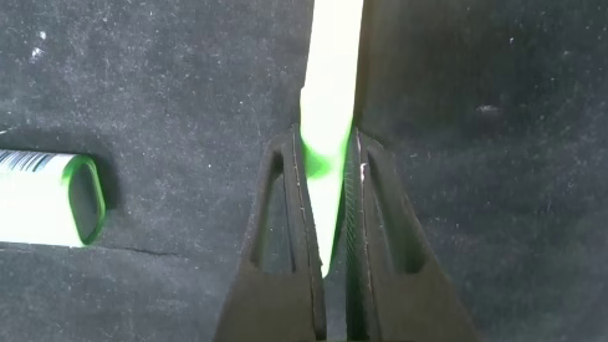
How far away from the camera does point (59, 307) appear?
17.7cm

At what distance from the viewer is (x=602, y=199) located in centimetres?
14.0

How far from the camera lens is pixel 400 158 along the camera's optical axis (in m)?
0.131

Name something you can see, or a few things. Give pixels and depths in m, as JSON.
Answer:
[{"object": "green handle", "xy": [335, 60], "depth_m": 0.108}]

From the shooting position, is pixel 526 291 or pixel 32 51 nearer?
pixel 32 51

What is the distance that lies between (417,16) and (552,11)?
0.034 m

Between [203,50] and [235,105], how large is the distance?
1.8 cm

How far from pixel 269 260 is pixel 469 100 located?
7.5cm

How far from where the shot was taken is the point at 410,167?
5.24 inches

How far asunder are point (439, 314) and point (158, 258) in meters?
0.118

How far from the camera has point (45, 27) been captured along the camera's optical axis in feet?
0.351

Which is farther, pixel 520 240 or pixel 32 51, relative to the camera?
pixel 520 240

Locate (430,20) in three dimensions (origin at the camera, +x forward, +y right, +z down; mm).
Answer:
(105, 33, -39)

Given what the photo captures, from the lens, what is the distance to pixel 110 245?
155 millimetres

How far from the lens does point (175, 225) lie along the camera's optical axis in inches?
5.87

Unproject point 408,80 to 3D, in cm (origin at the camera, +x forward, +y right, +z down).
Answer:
(11.5, 3.0, -2.6)

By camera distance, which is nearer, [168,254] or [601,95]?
[601,95]

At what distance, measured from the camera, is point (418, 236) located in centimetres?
8.8
